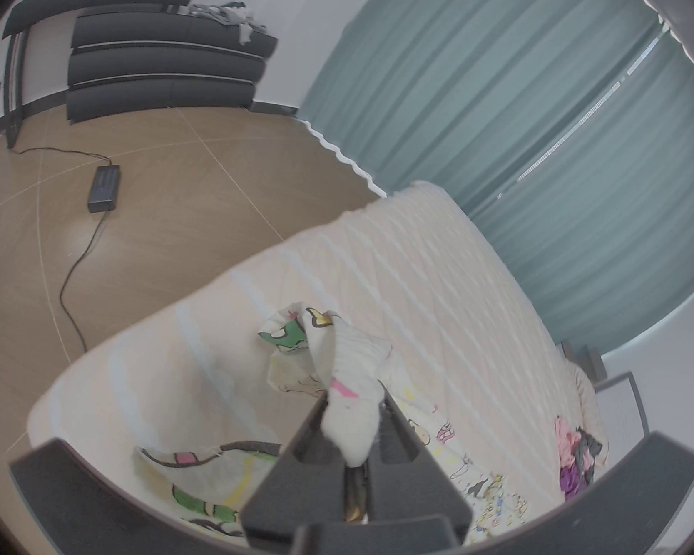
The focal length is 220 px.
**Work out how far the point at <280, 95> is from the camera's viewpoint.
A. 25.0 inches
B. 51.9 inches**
B. 51.9 inches

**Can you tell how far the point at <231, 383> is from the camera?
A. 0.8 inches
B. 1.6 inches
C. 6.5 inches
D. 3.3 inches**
C. 6.5 inches

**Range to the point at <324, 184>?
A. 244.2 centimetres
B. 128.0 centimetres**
B. 128.0 centimetres

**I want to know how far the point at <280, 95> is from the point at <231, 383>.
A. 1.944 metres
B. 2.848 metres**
A. 1.944 metres

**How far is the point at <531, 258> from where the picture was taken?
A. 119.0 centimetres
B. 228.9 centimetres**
A. 119.0 centimetres

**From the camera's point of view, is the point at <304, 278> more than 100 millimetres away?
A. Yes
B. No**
A. Yes

